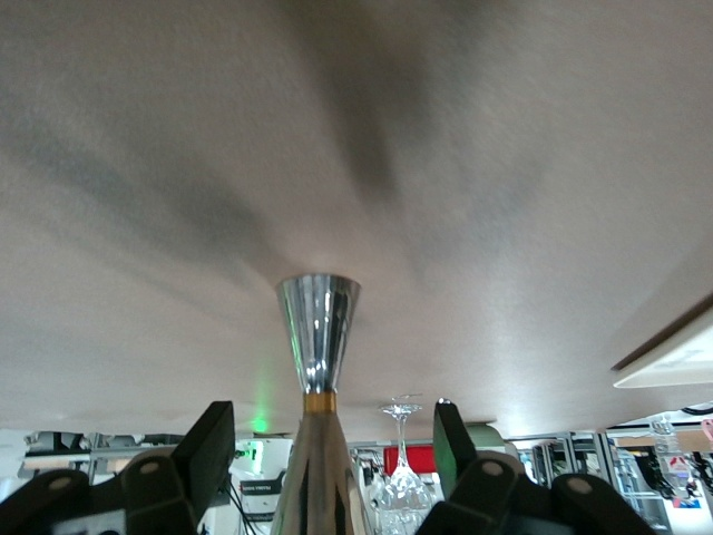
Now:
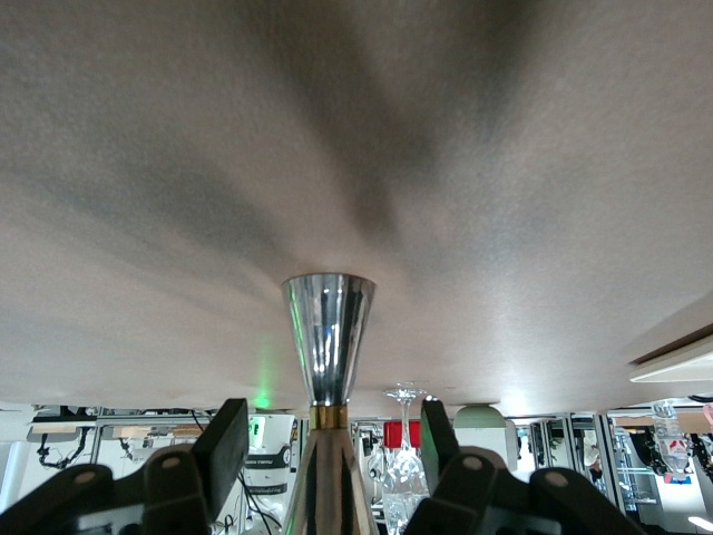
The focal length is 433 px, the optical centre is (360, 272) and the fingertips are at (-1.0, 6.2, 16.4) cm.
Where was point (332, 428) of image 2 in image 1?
[323, 413]
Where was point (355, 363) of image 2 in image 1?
[343, 355]
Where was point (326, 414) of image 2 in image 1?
[318, 400]
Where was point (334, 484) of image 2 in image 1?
[326, 467]
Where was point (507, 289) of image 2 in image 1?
[487, 283]
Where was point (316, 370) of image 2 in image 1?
[308, 361]
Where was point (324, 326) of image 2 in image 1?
[314, 319]
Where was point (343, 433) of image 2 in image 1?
[334, 419]
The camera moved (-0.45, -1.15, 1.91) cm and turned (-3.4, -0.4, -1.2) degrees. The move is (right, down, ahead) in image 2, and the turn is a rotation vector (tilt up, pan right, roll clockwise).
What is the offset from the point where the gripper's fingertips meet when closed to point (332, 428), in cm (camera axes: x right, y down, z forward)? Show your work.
Match in image 1: (323, 413)
Lens distortion: small
Without the rotation = (323, 413) rotated by (3.4, 0.4, 1.2) degrees = (324, 384)
Shift in y = 384 − 428 = -44 px
Pixels from centre = 384 − 272 = 112 px
Depth = (focal length × move down − pixels from centre × move ahead) / shift = (433 × (-1.15) − 112 × 1.91) / (-44) = (-497.95 − 213.92) / (-44) = -711.87 / (-44) = 16.2 cm
Right of the camera = (x − centre x) × depth / focal length = (332 − 360) × 16.2 / 433 = -1.0 cm
Down from the camera = (y − centre y) × depth / focal length = (428 − 272) × 16.2 / 433 = 5.8 cm
From the fingertips = (right, down, depth) − fingertips = (-1.0, 5.8, 16.2) − (-1.0, 6.2, 16.4) = (0.0, -0.4, -0.2) cm
Between the fingers? yes
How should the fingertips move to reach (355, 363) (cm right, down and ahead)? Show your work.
Match in image 1: (343, 355)
Lens distortion: small
Without the rotation = (343, 355) rotated by (3.4, 0.4, 1.2) degrees = (345, 328)
Shift in y = 328 − 363 = -35 px
Pixels from centre = 328 − 272 = 56 px
Depth = (focal length × move down − pixels from centre × move ahead) / shift = (433 × (-1.15) − 56 × 1.91) / (-35) = (-497.95 − 106.96) / (-35) = -604.91 / (-35) = 17.3 cm
Right of the camera = (x − centre x) × depth / focal length = (355 − 360) × 17.3 / 433 = -0.2 cm
Down from the camera = (y − centre y) × depth / focal length = (363 − 272) × 17.3 / 433 = 3.6 cm
From the fingertips = (right, down, depth) − fingertips = (-0.2, 3.6, 17.3) − (-1.0, 6.2, 16.4) = (0.8, -2.6, 0.9) cm
Between the fingers? no
